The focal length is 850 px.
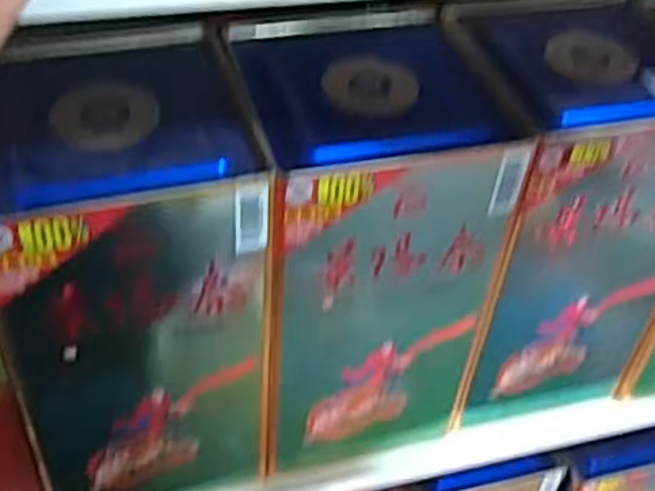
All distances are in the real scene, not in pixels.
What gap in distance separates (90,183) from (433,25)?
252 millimetres

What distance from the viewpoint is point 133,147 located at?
16.35 inches

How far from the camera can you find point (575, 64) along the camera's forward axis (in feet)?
1.64

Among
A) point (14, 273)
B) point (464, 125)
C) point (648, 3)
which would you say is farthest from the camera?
point (648, 3)

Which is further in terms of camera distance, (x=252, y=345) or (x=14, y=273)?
(x=252, y=345)

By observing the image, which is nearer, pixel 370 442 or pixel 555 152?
pixel 555 152

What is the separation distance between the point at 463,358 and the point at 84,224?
0.28 m

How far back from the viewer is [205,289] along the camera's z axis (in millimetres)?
438

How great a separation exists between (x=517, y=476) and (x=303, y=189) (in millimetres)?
452

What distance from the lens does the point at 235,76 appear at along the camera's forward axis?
0.46 metres

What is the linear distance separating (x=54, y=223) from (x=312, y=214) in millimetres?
125

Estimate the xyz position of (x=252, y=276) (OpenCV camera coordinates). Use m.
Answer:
(-0.039, 0.016, 0.445)

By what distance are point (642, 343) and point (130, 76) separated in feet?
1.34

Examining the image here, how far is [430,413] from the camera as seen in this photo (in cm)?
59.3

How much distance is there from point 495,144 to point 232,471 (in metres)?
0.29

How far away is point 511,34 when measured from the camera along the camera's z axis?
524mm

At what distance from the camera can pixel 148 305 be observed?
0.43 metres

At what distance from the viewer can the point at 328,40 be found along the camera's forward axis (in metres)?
0.52

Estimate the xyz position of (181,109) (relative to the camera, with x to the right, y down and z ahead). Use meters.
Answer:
(-0.076, -0.070, 0.437)

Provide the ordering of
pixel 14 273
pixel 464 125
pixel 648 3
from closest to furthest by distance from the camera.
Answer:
pixel 14 273
pixel 464 125
pixel 648 3

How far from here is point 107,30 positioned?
48.7cm

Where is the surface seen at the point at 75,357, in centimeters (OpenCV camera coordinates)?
(-13.1, 5.8, 44.2)

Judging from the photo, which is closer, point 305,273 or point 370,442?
point 305,273
